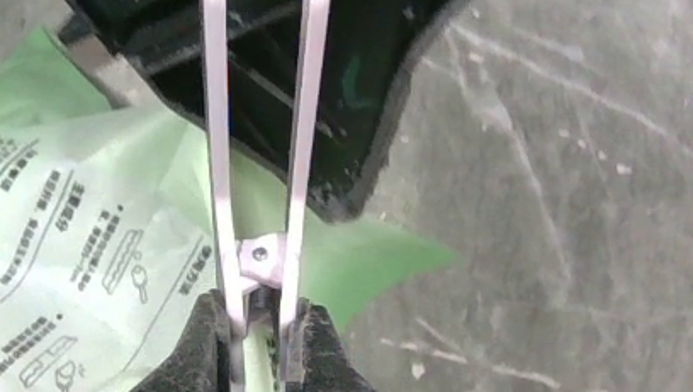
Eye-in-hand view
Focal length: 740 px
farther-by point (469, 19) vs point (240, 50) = 18.0 cm
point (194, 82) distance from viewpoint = 17.0 cm
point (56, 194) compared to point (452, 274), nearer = point (56, 194)
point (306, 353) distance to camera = 11.2 cm
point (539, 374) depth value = 33.6 cm
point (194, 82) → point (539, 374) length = 23.2 cm
